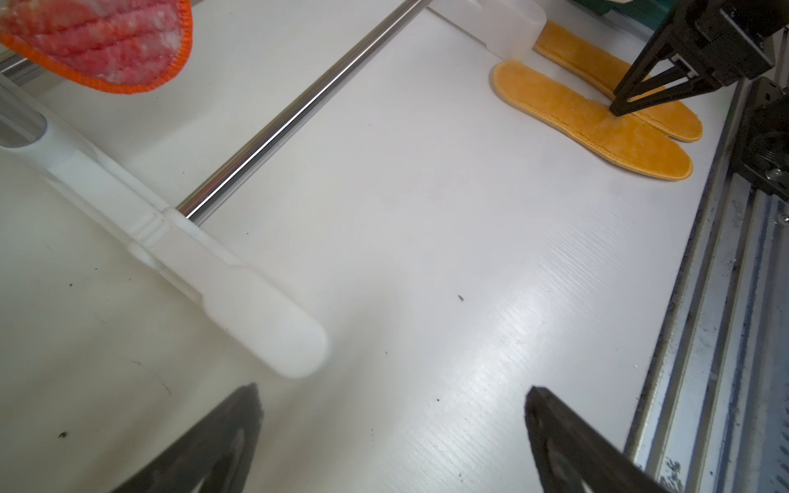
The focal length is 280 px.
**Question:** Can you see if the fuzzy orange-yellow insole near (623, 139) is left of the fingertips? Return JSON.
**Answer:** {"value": false}

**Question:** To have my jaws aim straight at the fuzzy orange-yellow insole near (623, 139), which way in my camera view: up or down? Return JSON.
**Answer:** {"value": "up"}

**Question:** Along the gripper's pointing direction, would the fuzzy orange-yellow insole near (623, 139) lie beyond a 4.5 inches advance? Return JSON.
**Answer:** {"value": true}

